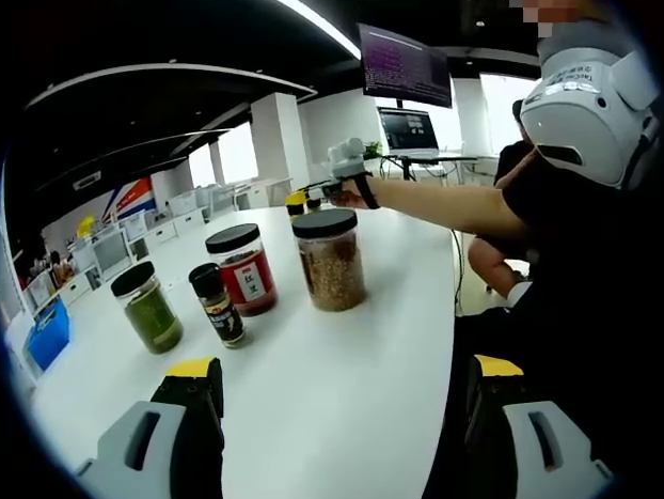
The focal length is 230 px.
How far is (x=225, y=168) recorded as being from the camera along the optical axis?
524.1 centimetres

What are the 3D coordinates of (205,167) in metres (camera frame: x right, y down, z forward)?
(-3.625, -2.331, 5.395)

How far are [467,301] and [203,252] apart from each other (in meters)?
1.500

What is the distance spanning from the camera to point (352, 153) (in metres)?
0.406

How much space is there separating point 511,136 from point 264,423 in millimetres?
5239

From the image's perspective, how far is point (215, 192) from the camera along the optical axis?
2456 mm

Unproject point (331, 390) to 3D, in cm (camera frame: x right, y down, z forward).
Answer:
(-0.2, 13.5, 18.7)

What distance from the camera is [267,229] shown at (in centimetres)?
76.1

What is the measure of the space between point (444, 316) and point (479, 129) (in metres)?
4.856

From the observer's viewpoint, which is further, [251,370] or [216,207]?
[216,207]

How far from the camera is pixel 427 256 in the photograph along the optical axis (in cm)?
39.6

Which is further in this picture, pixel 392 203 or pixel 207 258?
pixel 207 258

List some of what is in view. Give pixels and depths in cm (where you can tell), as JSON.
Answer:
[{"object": "small dark bottle", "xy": [217, 306], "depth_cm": 23.1}, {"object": "brown grain jar", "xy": [331, 261], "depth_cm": 27.4}, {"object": "green-filled jar", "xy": [151, 310]}, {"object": "red-labelled jar", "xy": [242, 270], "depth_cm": 28.9}, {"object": "white headset", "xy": [588, 99]}, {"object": "white table", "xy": [347, 398], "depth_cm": 17.6}]

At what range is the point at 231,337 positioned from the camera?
0.247 meters

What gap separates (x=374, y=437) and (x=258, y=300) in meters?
0.240

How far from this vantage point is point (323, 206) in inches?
36.72

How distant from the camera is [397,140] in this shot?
3.000ft

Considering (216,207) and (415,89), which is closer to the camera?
(415,89)
